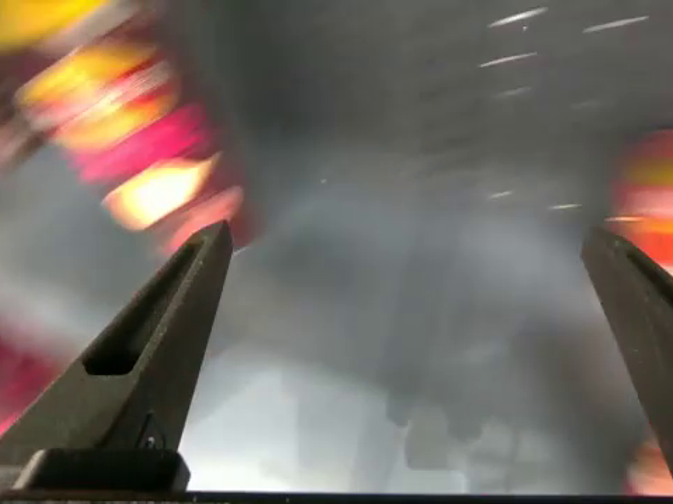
Q1. Find the real distance, not the image one, between the surface at column 213, row 251 and the surface at column 52, row 345. Measure in centimetres. No need to be exact.
A1. About 34 cm.

Q2. What's the range from the camera to the surface at column 435, row 28 (centimetres)? No need to be exact.
A2. Maybe 27 cm.

Q3. Find out if the surface at column 355, row 100 is farther than 20 cm from the camera
Reply YES or NO.
A3. YES

Q4. The surface at column 278, row 416 closer than 20 cm to the lens? Reply YES or NO.
A4. NO

Q5. Which of the two, the surface at column 52, row 345 or the surface at column 122, row 135, is further from the camera?
A5. I'd go with the surface at column 52, row 345.

Q6. Is the surface at column 276, row 58 in front of the surface at column 213, row 251, as seen from the camera? Reply YES or NO.
A6. NO

